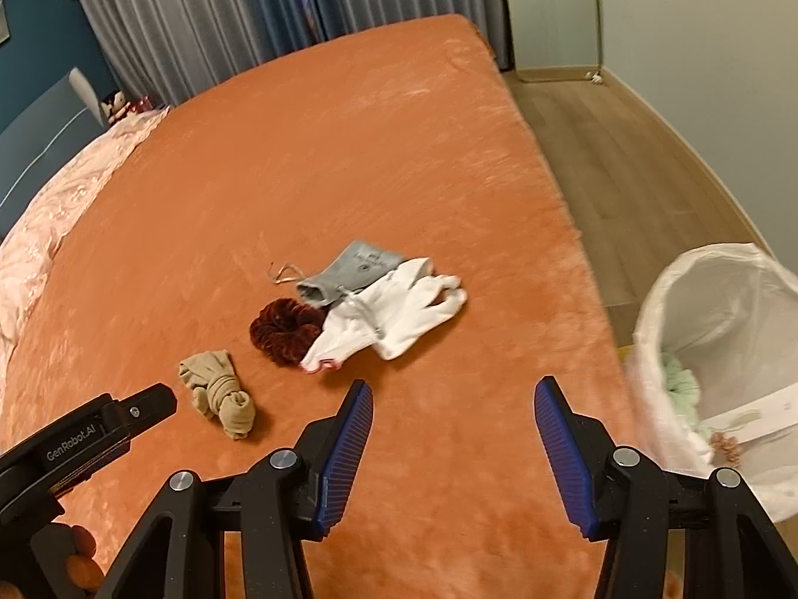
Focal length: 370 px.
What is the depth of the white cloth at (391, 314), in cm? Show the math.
Actual size ≈ 15.1 cm
Endpoints: (304, 370), (453, 276)
Size in pixels = √((453 − 304)² + (370 − 276)²) = 176 px
Depth = focal length × actual size / size in pixels = 370 × 15.1 / 176 = 31.7 cm
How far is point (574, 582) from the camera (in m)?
0.178
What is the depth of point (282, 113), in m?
0.697
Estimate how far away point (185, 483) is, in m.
0.062
